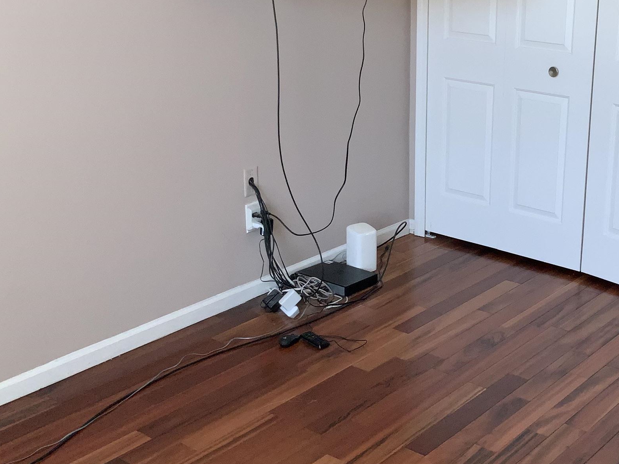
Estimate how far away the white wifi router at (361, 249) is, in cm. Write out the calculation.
Edges: (361, 222), (361, 269)
Physical span ≈ 21.8 cm
Span in pixels = 269 - 222 = 47 px
Focal length ≈ 1010 px
Depth = focal length × physical span / span in pixels = 1010 × 21.8 / 47 = 468.5 cm
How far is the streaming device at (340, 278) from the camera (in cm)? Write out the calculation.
Edges: (291, 275), (377, 278)
Physical span ≈ 38.5 cm
Span in pixels = √((377 - 291)² + (278 - 275)²) = 86 px
Depth = focal length × physical span / span in pixels = 1010 × 38.5 / 86 = 452.2 cm
